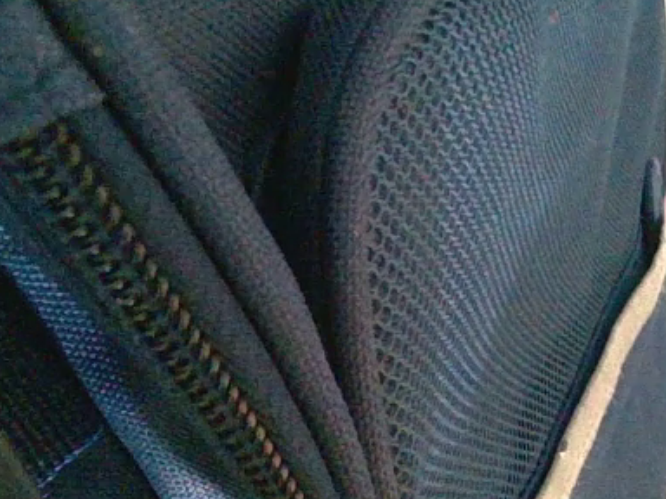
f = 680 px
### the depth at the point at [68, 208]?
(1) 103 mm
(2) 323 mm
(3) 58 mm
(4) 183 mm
(3)

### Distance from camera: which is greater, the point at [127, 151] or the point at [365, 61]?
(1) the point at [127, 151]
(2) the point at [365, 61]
(2)

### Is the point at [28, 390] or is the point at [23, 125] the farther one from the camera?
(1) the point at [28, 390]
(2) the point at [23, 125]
(1)

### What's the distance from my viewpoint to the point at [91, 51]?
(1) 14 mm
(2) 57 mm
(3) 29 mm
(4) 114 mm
(2)

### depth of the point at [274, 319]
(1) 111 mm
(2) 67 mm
(2)

